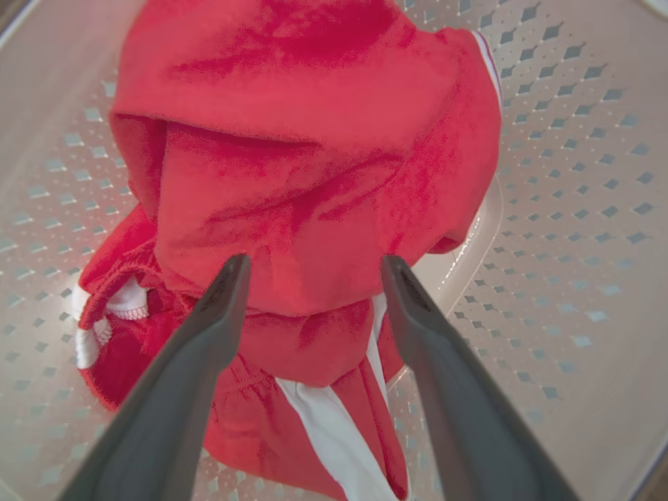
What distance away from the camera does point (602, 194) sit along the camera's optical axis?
15.0 centimetres

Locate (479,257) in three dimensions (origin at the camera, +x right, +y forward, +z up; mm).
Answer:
(89, 208, -4)

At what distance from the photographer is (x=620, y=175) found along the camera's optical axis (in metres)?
0.144

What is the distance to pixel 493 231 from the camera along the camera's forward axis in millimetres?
209

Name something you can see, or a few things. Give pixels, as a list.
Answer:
- clothing [313,154]

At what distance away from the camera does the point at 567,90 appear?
156 millimetres

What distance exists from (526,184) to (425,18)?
4.25 inches

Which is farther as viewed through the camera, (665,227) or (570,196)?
(570,196)

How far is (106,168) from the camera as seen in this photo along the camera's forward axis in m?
0.170

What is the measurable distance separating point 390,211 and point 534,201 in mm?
96

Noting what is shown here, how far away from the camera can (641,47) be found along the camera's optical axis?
0.401 feet

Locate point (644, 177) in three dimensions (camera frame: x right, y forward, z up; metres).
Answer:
(0.125, 0.133, 0.030)

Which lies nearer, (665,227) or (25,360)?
(665,227)

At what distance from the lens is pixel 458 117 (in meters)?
0.152

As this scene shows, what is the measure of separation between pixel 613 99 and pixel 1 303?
0.285 m

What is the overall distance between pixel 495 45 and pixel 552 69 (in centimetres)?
2.9

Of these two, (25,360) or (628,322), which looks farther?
(25,360)

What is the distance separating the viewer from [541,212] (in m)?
0.181
